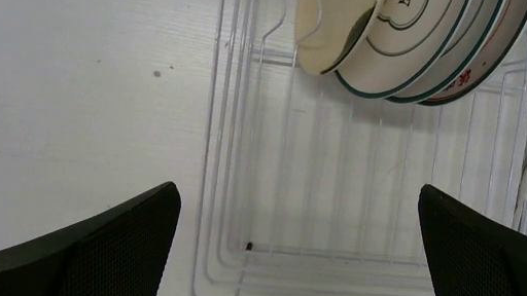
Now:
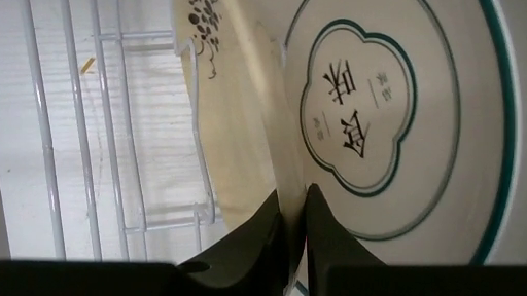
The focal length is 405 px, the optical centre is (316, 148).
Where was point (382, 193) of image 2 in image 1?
[414, 24]
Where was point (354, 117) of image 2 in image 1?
out of view
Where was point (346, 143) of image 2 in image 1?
[400, 1]
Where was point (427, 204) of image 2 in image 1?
[438, 19]
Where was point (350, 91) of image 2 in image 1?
out of view
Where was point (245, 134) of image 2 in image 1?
out of view
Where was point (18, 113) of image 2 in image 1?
out of view
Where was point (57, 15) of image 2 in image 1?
out of view
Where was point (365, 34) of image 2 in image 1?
out of view
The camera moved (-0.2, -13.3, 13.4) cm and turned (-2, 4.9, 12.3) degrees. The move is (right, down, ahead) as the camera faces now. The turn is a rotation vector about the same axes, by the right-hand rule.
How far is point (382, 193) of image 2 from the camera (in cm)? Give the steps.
Match in image 1: (414, 24)
Lens distortion: small
Corrected for the turn = (414, 24) rotated by (2, -4.9, -12.3) degrees = (349, -4)
Parallax in y = -4 - 193 = -197 px
Pixels from centre = -4 - 148 = -152 px
Depth = (focal length * move down - pixels from centre * move ahead) / parallax = (405 * (-13.3) - (-152) * 13.4) / (-197) = (-5386.5 - (-2036.8)) / (-197) = -3349.7 / (-197) = 17.0 cm
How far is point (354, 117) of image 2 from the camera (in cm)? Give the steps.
Match in image 1: out of view, so can't triangulate
Depth by eye ≈ 17.5 cm
